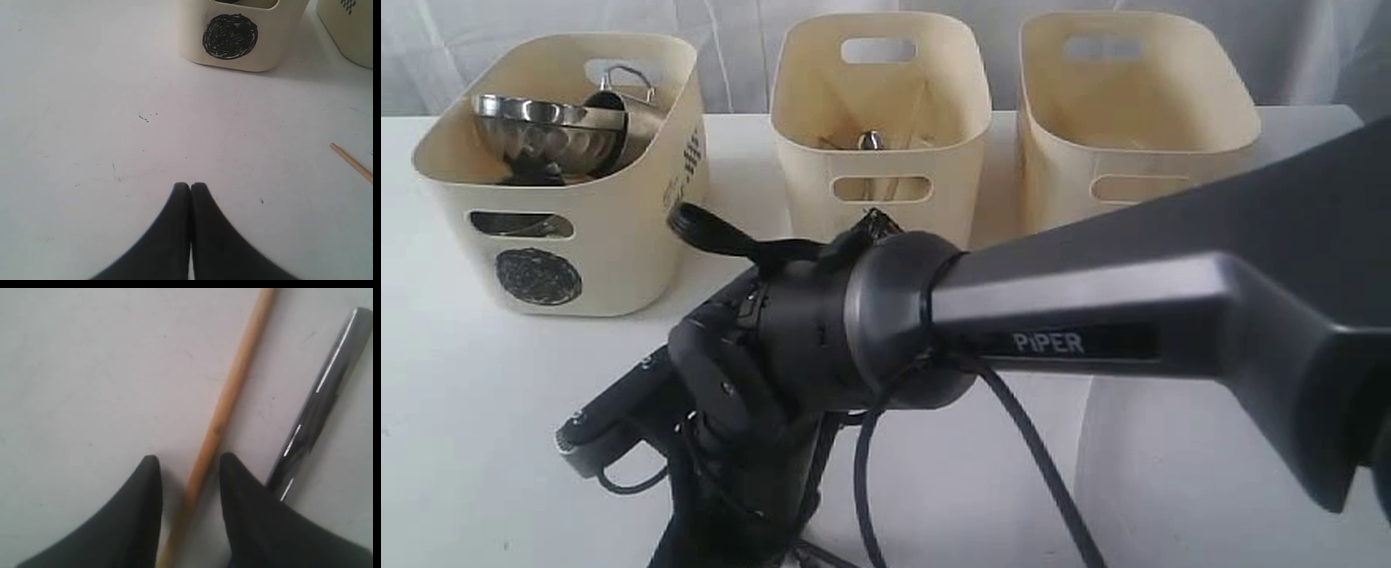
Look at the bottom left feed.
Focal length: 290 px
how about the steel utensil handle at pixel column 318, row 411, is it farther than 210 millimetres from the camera No
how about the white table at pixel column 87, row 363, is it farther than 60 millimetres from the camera Yes
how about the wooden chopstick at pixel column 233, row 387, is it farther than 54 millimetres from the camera Yes
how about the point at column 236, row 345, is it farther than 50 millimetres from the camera Yes
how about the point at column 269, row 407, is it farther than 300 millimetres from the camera No
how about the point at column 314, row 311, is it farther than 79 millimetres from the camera Yes
